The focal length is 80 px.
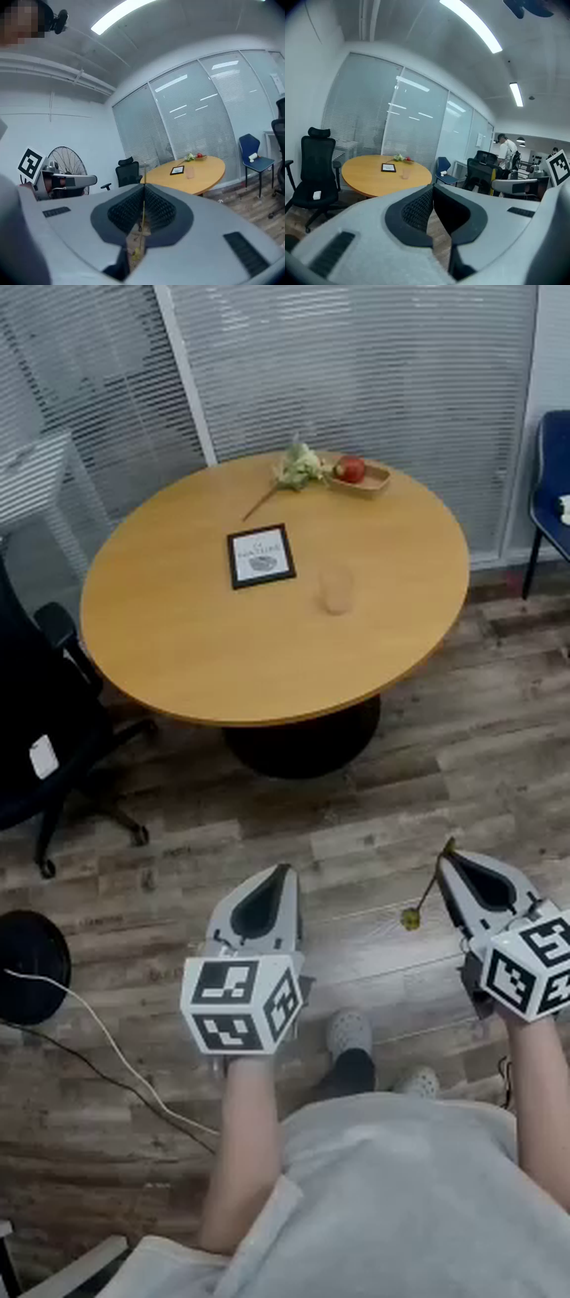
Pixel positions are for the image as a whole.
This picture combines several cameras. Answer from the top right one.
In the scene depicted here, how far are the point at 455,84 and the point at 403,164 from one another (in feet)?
7.126

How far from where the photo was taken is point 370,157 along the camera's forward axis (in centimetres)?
100.9

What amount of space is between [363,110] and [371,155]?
713 mm

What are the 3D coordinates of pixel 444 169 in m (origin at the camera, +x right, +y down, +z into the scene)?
(0.364, 0.603, 1.801)

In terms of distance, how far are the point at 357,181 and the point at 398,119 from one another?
1095 millimetres

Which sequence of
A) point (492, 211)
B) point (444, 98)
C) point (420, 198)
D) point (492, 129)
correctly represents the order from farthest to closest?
1. point (492, 129)
2. point (444, 98)
3. point (420, 198)
4. point (492, 211)

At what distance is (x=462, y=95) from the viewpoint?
200.0 cm

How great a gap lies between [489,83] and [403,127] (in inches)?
127.26

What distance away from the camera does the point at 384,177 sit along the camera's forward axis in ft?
2.185

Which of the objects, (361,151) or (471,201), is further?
(361,151)

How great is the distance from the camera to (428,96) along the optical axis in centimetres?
154.3

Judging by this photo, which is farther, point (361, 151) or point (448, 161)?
point (448, 161)

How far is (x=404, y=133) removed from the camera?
4.700ft

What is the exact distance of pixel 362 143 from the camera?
113.7 cm

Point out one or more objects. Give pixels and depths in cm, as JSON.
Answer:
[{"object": "cup", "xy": [404, 174], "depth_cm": 73.7}]

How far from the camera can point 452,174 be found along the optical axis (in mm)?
2137

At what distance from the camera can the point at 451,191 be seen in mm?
87

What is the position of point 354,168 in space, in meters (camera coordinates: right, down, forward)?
(-0.683, 0.248, 0.631)
